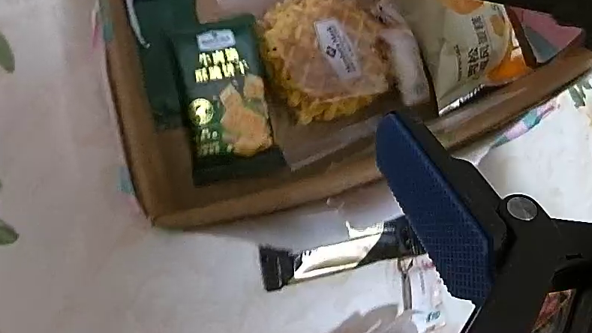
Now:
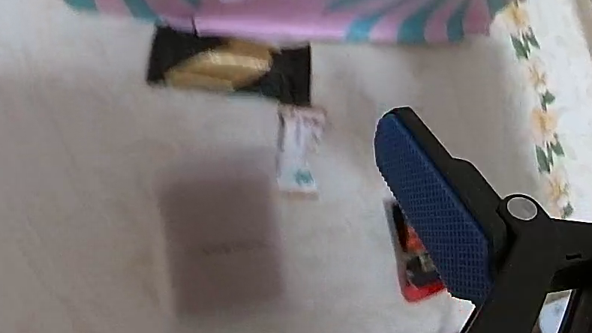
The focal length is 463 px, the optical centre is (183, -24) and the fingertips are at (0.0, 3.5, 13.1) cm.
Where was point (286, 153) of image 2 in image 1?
[415, 302]
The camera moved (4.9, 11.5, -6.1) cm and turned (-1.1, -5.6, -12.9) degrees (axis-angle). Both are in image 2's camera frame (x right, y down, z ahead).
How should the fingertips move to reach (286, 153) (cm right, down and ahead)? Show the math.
Match in image 1: (415, 302)
Lens distortion: too large to triangulate
Depth ≈ 25.4 cm
Right of the camera ≈ 6.0 cm
Down from the camera ≈ 10.5 cm
From the fingertips = (right, down, depth) - fingertips = (6.0, 10.5, 25.4) - (0.0, 3.5, 13.1) = (6.0, 7.0, 12.3) cm
Between the fingers? no
